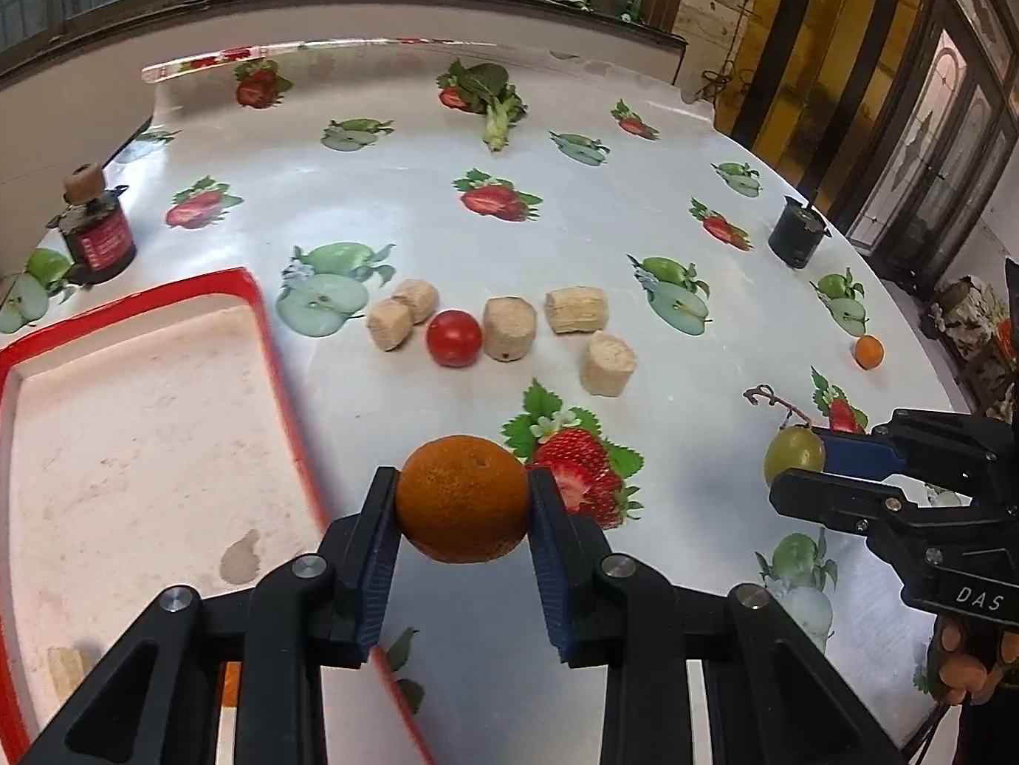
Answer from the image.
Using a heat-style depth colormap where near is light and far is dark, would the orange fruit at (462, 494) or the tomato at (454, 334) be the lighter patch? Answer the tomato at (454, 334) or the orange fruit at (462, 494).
the orange fruit
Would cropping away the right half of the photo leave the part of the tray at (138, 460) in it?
yes
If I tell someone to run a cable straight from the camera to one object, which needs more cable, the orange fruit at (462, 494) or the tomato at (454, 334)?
the tomato
